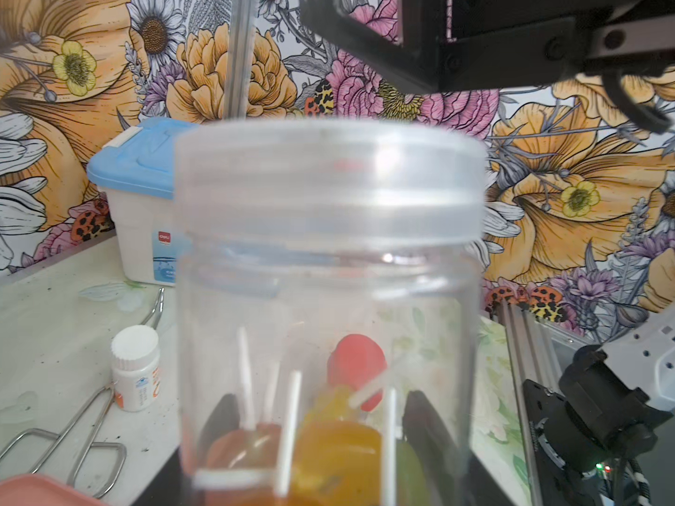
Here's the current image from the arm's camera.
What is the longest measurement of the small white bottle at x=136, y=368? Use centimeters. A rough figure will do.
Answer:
9
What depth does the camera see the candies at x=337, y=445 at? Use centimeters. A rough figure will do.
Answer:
7
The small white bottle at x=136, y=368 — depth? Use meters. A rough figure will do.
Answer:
0.32
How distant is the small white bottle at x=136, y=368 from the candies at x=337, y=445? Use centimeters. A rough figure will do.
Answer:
33
